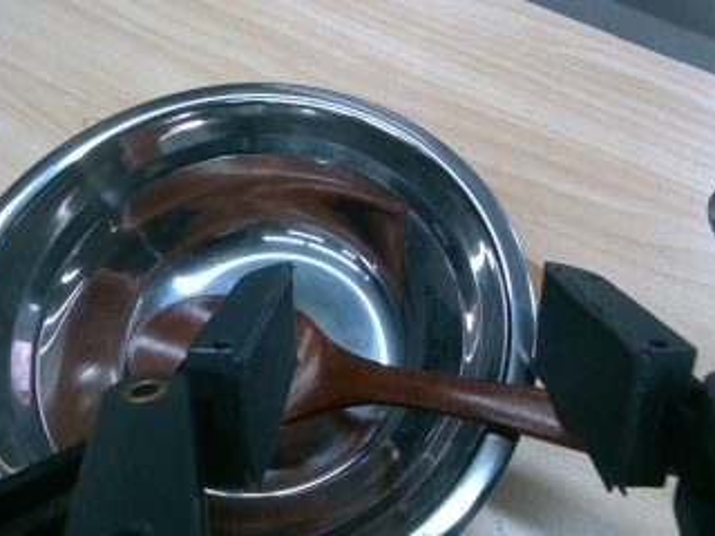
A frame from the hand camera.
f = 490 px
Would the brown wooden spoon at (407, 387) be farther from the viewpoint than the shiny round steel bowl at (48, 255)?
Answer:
no
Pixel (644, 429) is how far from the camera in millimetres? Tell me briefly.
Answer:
Depth: 65 millimetres.
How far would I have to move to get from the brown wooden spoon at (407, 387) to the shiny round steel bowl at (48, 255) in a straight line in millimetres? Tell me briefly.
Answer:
Roughly 100 millimetres.
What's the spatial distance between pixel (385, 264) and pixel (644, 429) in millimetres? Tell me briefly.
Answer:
It comes to 97 millimetres.
